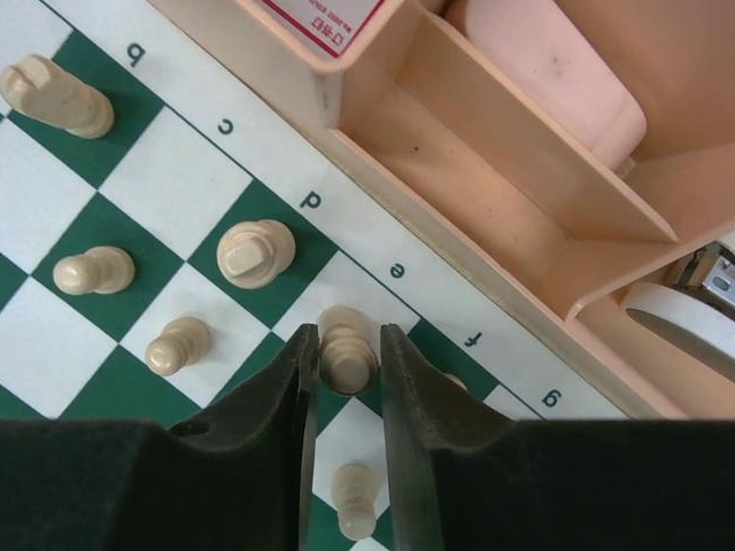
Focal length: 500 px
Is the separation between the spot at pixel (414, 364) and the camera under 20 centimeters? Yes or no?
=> Yes
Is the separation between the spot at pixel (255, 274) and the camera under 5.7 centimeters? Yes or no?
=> No
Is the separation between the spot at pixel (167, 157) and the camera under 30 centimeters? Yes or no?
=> Yes
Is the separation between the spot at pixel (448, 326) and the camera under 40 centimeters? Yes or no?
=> Yes
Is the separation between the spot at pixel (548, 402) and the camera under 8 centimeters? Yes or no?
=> No
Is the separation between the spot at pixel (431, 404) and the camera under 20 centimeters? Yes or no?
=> Yes
